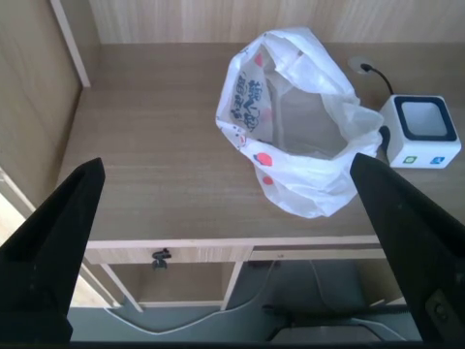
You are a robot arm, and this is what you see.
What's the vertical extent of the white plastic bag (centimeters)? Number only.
14.3
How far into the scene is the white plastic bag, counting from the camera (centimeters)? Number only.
62.2
